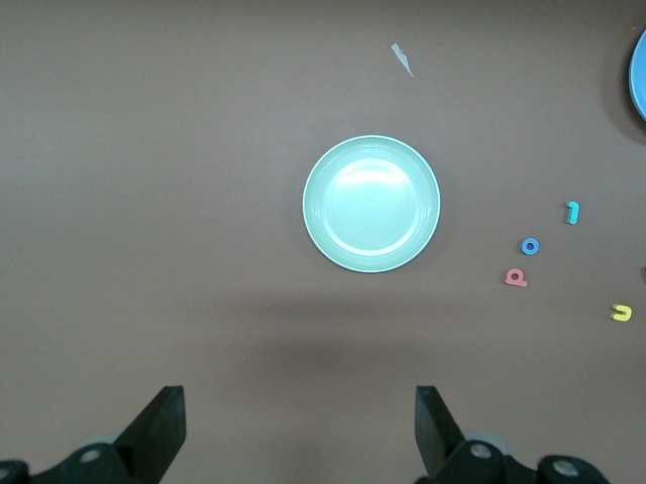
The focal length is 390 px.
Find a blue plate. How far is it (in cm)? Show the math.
Position in the image: (370, 196)
Opposite edges: (303, 203), (439, 203)
Size in the image = 439 − 303 = 136 px
True size ≈ 19.5 cm
Distance = focal length × true size / size in the image = 390 × 19.5 / 136 = 55.9 cm
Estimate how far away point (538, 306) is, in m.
0.592
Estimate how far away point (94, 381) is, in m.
0.633
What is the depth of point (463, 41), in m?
0.559
